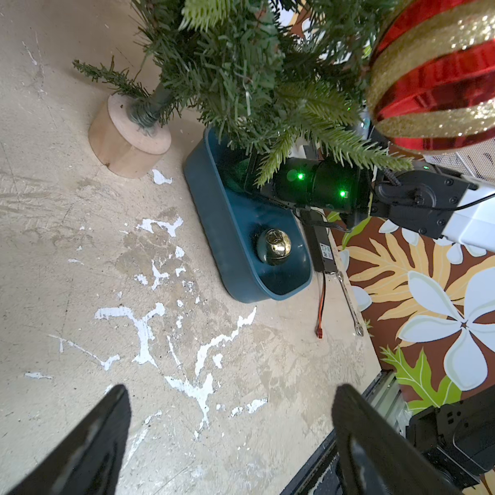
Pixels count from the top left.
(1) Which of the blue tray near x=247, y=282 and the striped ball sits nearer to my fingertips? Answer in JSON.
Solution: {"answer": "striped ball"}
